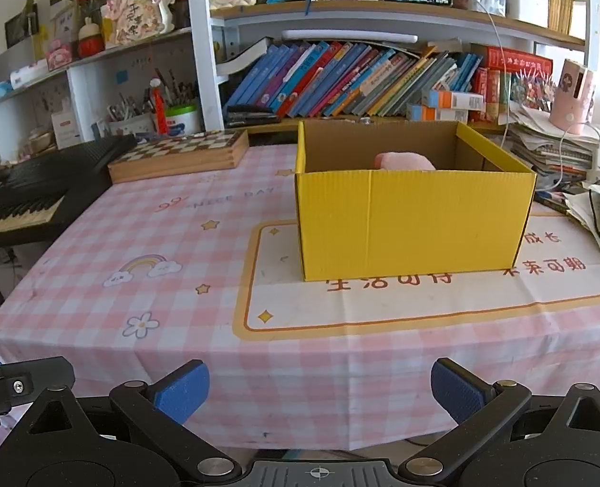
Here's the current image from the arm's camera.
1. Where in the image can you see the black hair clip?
not in view
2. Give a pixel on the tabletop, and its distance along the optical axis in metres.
177,253, 0.433 m
